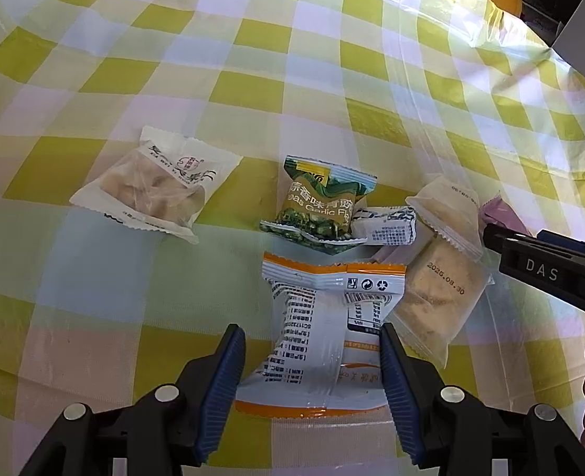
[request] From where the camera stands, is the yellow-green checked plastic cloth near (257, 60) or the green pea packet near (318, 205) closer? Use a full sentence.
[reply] Of the two, the yellow-green checked plastic cloth near (257, 60) and the green pea packet near (318, 205), the one nearest the camera is the green pea packet.
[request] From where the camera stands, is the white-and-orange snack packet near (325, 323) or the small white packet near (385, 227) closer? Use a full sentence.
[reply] Of the two, the white-and-orange snack packet near (325, 323) and the small white packet near (385, 227), the one nearest the camera is the white-and-orange snack packet.
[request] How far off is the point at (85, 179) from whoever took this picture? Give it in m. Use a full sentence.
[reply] Looking through the camera, the point at (85, 179) is about 0.155 m away.
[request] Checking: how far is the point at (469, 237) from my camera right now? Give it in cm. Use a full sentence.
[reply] The range from the camera to the point at (469, 237) is 16.4 cm.
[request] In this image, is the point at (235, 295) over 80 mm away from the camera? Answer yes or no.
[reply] yes
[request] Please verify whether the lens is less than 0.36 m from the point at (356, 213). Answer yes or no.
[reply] yes
